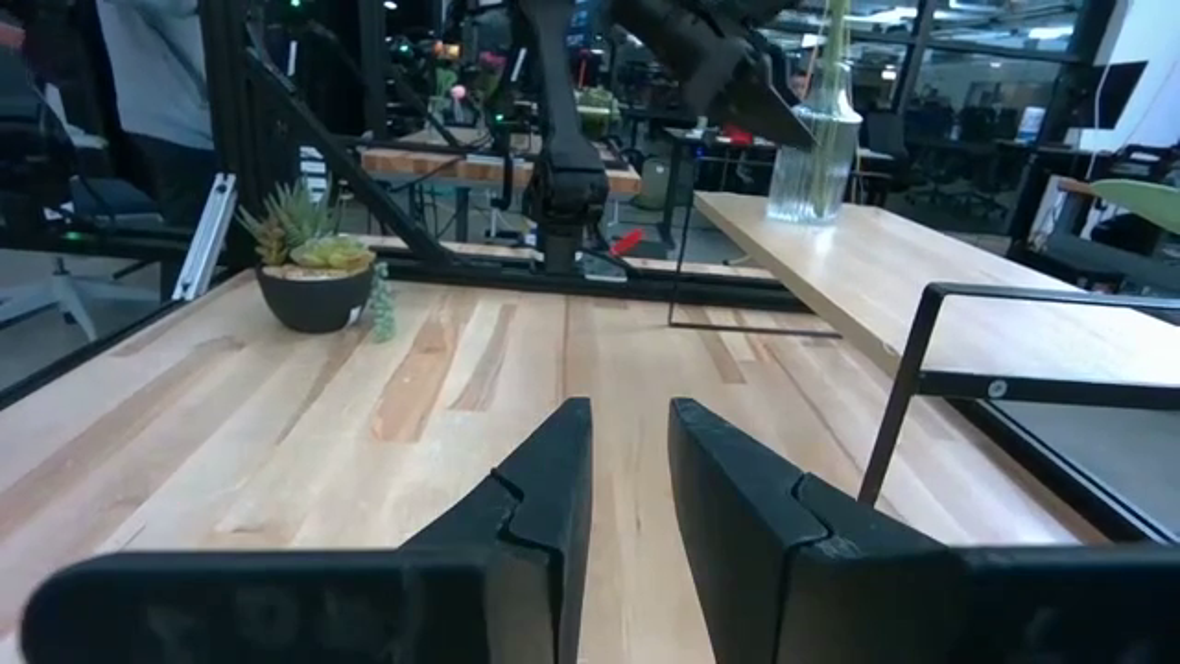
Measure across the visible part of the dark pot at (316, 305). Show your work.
Physical span ≈ 8.3 cm
Edge pixels: (266, 300), (365, 300)
Apparent span = 365 − 266 = 99 px
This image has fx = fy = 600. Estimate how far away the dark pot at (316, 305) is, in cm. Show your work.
Distance = focal length × physical span / apparent span = 600 × 8.3 / 99 = 50.3 cm
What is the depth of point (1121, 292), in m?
2.702
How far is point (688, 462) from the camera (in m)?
0.089
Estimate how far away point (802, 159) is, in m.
0.472
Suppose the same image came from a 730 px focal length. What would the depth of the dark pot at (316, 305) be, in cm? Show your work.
Distance = focal length × physical span / apparent span = 730 × 8.3 / 99 = 61.2 cm
